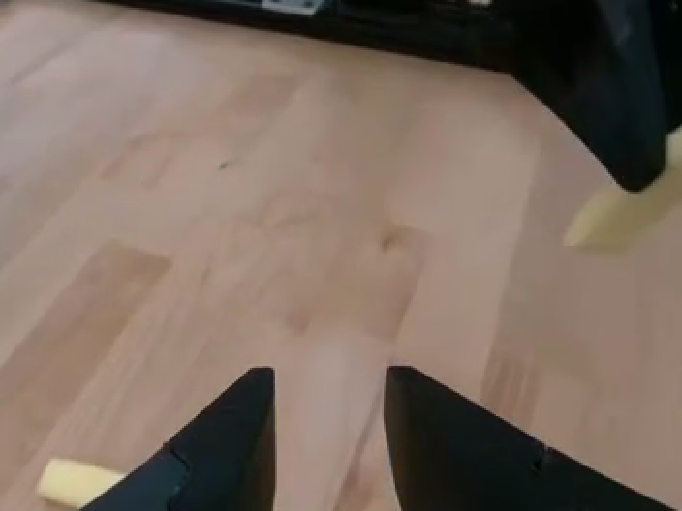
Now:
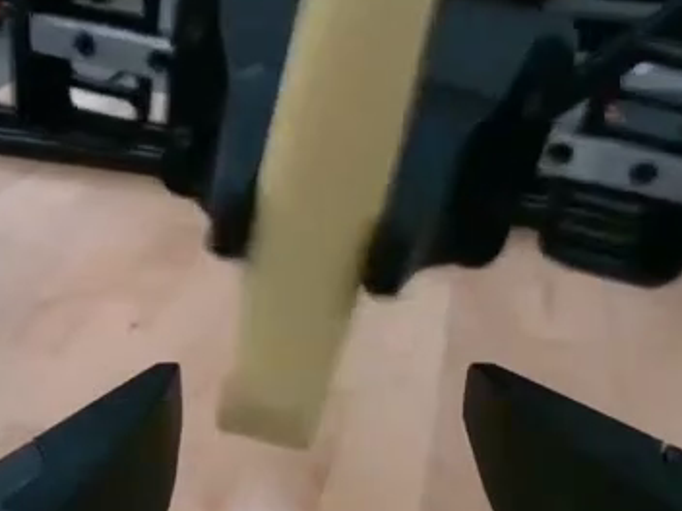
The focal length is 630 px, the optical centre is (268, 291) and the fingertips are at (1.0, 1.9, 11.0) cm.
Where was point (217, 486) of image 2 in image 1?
[302, 309]
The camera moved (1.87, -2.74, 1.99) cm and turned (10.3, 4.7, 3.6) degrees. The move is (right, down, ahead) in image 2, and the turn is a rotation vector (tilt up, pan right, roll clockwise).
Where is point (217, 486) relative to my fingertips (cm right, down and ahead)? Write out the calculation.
Match in image 1: (302, 309)
Lens distortion: small
With the camera's turn undone = (302, 309) rotated by (-10.3, -4.7, -3.6) degrees = (255, 423)
Parallax in y = 423 − 486 = -63 px
Pixels from centre = 423 − 291 = 132 px
Depth = (focal length × move down − pixels from centre × move ahead) ÷ parallax = (630 × (-2.74) − 132 × 1.99) ÷ (-63) = (-1726.2 − 262.68) ÷ (-63) = -1988.88 ÷ (-63) = 31.6 cm
Right of the camera = (x − centre x) × depth ÷ focal length = (217 − 268) × 31.6 ÷ 630 = -2.6 cm
Down from the camera = (y − centre y) × depth ÷ focal length = (486 − 291) × 31.6 ÷ 630 = 9.8 cm
Offset = (right, down, depth) − fingertips = (-2.6, 9.8, 31.6) − (1.0, 1.9, 11.0) = (-3.6, 7.9, 20.6) cm
If I closed now, would that point be between the fingertips? no
